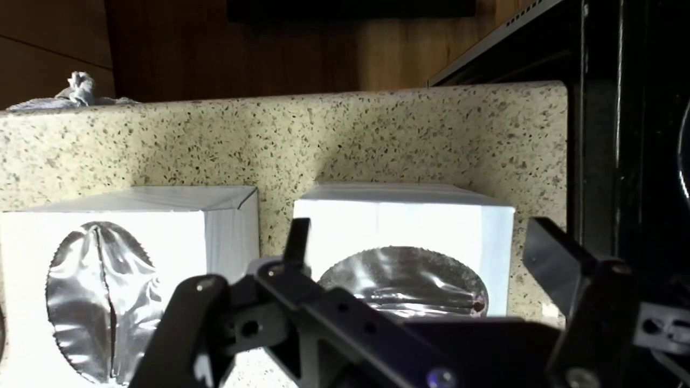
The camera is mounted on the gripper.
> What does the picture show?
It shows a gripper's view of two white boxes with shiny silver contents on a speckled kitchen counter.
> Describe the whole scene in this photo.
Two white boxes with oval openings showing shiny silver material sit on a speckled, cream-coloured counter. Black gripper parts reach in from the bottom of the view, and a black appliance stands on the right. A brown wood-look surface is visible beyond the counter, and a crumpled grey cloth-like item lies near the counter's edge at the upper left.
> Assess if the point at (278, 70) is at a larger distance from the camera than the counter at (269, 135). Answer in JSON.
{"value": true}
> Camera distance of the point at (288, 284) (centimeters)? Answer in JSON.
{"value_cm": 10.9}
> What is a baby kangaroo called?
A joey
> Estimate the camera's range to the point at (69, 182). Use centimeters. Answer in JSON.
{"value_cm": 34.3}
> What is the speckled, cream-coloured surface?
It is a countertop.
